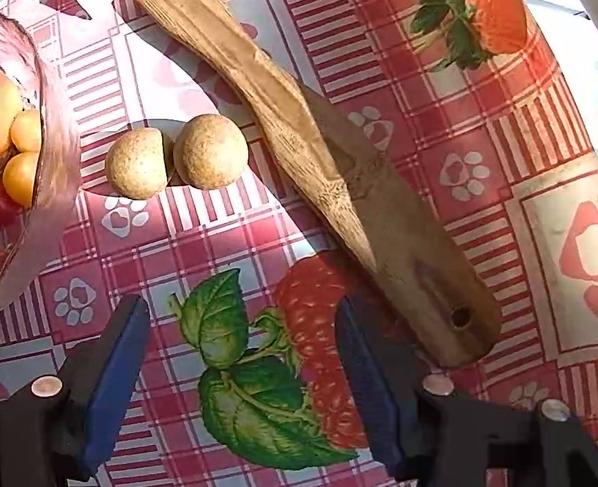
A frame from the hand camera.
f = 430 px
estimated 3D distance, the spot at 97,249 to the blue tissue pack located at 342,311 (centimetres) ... Not found
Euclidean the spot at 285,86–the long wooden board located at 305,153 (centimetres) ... 3
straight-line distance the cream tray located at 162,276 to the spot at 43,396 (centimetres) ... Can't see any cream tray
